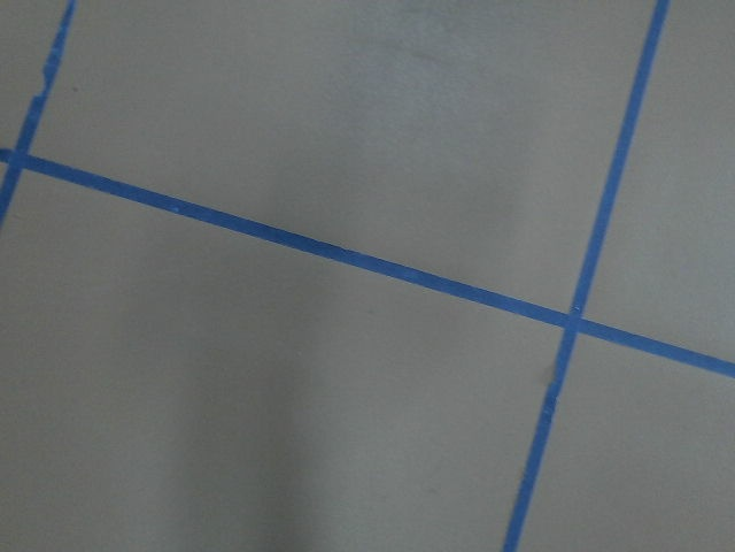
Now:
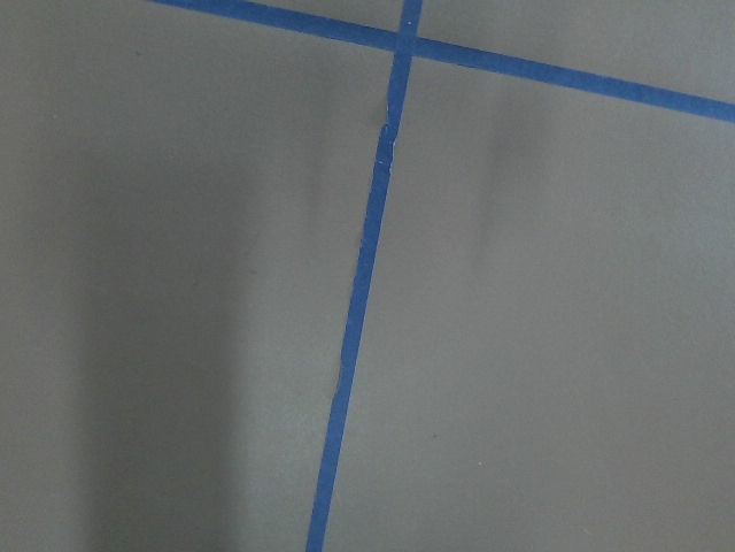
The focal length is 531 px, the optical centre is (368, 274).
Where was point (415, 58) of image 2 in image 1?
[579, 334]
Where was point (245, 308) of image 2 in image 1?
[421, 522]
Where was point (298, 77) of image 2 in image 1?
[487, 340]
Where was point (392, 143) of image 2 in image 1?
[555, 398]
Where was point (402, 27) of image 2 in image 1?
[571, 310]
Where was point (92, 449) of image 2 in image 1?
out of view
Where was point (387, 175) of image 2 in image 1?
[549, 423]
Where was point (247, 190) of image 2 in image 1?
[436, 423]
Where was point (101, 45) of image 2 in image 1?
[342, 302]
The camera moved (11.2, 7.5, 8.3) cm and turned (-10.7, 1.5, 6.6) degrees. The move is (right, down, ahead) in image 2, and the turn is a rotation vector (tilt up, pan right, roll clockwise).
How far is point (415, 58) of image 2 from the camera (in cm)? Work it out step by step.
Same point in image 1: (579, 334)
Lens distortion: small
Without the rotation = (579, 334) rotated by (10.7, -1.5, -6.6) degrees = (563, 211)
Disparity in y = 211 - 58 = 153 px
Pixels from centre = 211 - 274 = -63 px
Depth = (focal length * move down - pixels from centre * move ahead) / disparity = (531 * 7.5 - (-63) * 8.3) / 153 = (3982.5 - (-522.9)) / 153 = 4505.4 / 153 = 29.4 cm
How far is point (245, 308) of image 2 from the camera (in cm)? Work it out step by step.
Same point in image 1: (421, 522)
Lens distortion: small
Without the rotation = (421, 522) rotated by (10.7, -1.5, -6.6) degrees = (425, 403)
Disparity in x = 425 - 245 = 180 px
Pixels from centre = 425 - 368 = 57 px
Depth = (focal length * move right - pixels from centre * move ahead) / disparity = (531 * 11.2 - 57 * 8.3) / 180 = (5947.2 - 473.1) / 180 = 5474.1 / 180 = 30.4 cm
